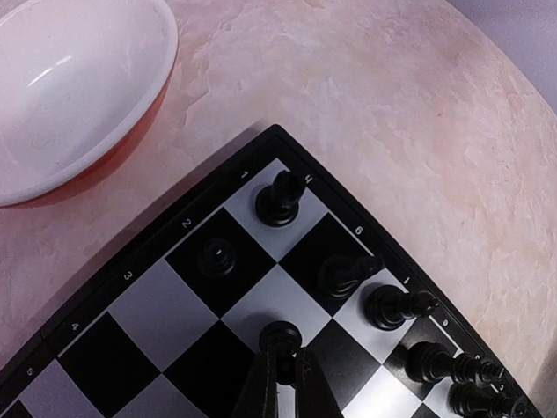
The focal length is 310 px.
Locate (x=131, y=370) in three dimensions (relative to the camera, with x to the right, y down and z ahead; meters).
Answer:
(-0.056, 0.061, 0.098)

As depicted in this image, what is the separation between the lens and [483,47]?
24.4 centimetres

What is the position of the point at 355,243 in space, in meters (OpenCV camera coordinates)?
(0.033, 0.015, 0.130)

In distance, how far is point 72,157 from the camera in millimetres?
126

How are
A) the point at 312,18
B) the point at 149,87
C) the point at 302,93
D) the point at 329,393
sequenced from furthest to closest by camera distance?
the point at 312,18 > the point at 302,93 > the point at 149,87 > the point at 329,393

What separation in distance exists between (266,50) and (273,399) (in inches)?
7.19

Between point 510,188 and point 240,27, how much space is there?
22.3cm

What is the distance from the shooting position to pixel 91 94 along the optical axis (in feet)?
0.449

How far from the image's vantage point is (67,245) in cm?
12.2

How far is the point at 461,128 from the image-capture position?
0.192 m

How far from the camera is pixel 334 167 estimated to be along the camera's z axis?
0.160 metres

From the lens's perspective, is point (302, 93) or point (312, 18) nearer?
point (302, 93)

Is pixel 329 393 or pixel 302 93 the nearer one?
pixel 329 393

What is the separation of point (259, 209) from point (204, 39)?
0.405ft

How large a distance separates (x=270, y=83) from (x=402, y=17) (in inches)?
6.25

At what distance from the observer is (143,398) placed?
9.6 centimetres

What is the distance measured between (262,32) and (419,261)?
0.560 ft

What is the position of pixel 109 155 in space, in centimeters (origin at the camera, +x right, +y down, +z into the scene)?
(-5.4, -1.7, 8.9)

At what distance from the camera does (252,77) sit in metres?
0.168

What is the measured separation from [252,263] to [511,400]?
126 mm

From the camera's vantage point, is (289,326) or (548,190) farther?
(548,190)

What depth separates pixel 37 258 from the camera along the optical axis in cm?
11.6

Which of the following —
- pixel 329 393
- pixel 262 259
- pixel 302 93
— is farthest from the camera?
pixel 302 93
